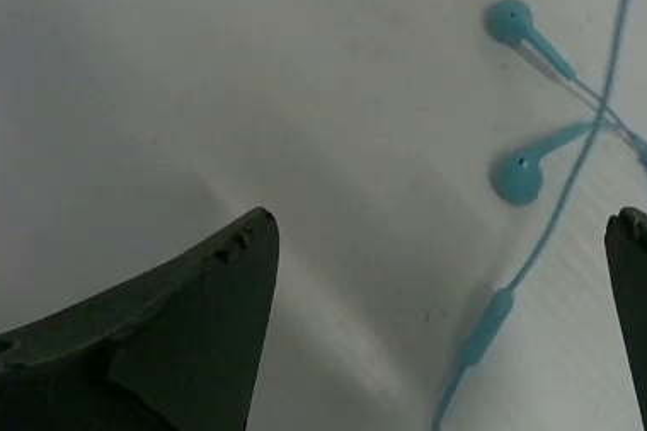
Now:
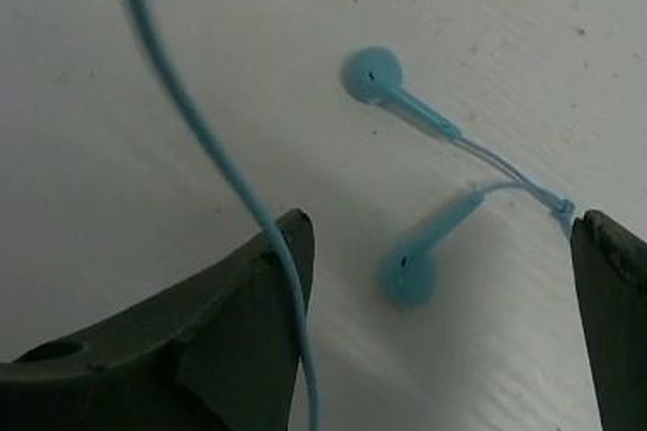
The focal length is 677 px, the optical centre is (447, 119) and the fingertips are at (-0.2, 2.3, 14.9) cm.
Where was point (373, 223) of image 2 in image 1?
[496, 131]
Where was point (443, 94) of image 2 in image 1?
[562, 46]
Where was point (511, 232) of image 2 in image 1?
[603, 166]
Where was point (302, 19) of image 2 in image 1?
out of view
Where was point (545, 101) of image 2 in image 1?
[643, 68]
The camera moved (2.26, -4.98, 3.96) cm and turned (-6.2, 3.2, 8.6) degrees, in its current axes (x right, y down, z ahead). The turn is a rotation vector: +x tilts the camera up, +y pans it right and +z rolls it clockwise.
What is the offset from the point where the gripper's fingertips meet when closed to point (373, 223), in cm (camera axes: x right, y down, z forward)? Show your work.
Same point in image 1: (496, 131)
Lens distortion: small
With the camera's turn undone = (496, 131) rotated by (6.2, -3.2, -8.6) degrees = (454, 53)
Shift in y = 53 - 223 = -170 px
Pixels from centre = 53 - 119 = -66 px
Depth = (focal length * move down - pixels from centre * move ahead) / shift = (677 * (-4.98) - (-66) * 3.96) / (-170) = (-3371.46 - (-261.36)) / (-170) = -3110.1 / (-170) = 18.3 cm
Right of the camera = (x - centre x) * depth / focal length = (373 - 447) * 18.3 / 677 = -2.0 cm
Down from the camera = (y - centre y) * depth / focal length = (223 - 119) * 18.3 / 677 = 2.8 cm
From the fingertips = (right, down, depth) - fingertips = (-2.0, 2.8, 18.3) - (-0.2, 2.3, 14.9) = (-1.8, 0.5, 3.4) cm
Between the fingers? no
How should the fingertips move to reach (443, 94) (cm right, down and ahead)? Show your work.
Same point in image 1: (562, 46)
Lens distortion: small
With the camera's turn undone = (562, 46) rotated by (6.2, -3.2, -8.6) degrees = (507, -42)
Shift in y = -42 - 94 = -136 px
Pixels from centre = -42 - 119 = -161 px
Depth = (focal length * move down - pixels from centre * move ahead) / shift = (677 * (-4.98) - (-161) * 3.96) / (-136) = (-3371.46 - (-637.56)) / (-136) = -2733.9 / (-136) = 20.1 cm
Right of the camera = (x - centre x) * depth / focal length = (443 - 447) * 20.1 / 677 = -0.1 cm
Down from the camera = (y - centre y) * depth / focal length = (94 - 119) * 20.1 / 677 = -0.7 cm
From the fingertips = (right, down, depth) - fingertips = (-0.1, -0.7, 20.1) - (-0.2, 2.3, 14.9) = (0.1, -3.0, 5.2) cm
Between the fingers? no
